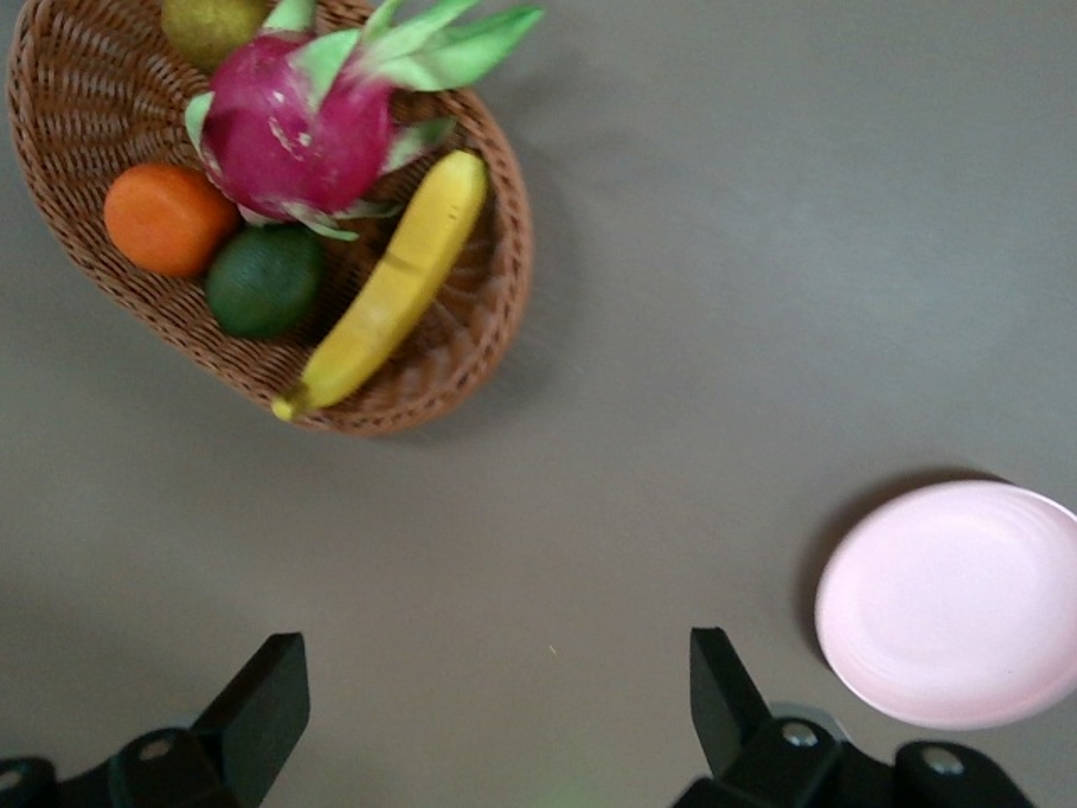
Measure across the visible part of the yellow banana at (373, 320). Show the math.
Physical span ~ 18.3 cm
Endpoints: (314, 408), (481, 161)
Span in the image = sqrt((481 - 314)**2 + (408 - 161)**2) = 298 px
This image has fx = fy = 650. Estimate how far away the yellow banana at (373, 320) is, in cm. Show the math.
Depth = focal length * physical span / span in the image = 650 * 18.3 / 298 = 39.9 cm
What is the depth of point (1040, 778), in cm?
51.8
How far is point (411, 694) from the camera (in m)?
0.564
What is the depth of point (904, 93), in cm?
40.1
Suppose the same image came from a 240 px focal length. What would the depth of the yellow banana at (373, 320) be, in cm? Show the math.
Depth = focal length * physical span / span in the image = 240 * 18.3 / 298 = 14.7 cm
